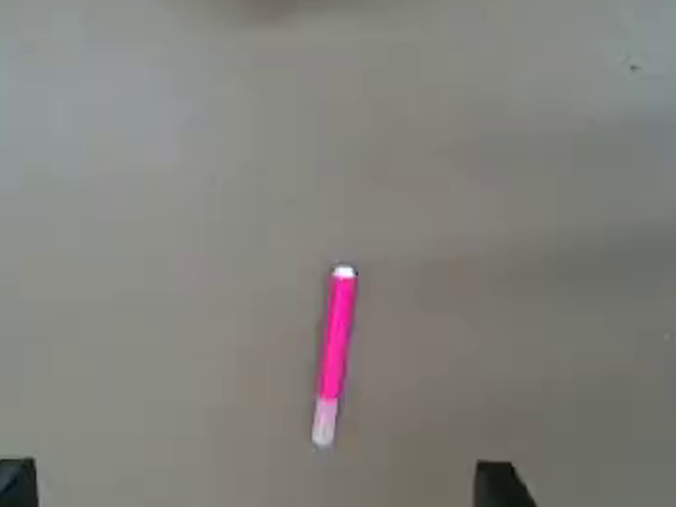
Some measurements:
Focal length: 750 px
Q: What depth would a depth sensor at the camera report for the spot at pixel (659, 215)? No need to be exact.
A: 53 cm
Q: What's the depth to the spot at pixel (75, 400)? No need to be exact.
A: 55 cm
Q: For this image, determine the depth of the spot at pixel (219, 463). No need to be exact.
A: 56 cm
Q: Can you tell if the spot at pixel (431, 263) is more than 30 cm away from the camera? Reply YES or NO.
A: YES
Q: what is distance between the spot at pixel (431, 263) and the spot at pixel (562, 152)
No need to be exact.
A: 12 cm
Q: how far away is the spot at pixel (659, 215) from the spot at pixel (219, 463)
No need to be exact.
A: 37 cm
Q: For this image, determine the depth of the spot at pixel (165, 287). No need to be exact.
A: 54 cm
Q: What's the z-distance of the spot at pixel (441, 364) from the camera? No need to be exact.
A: 55 cm
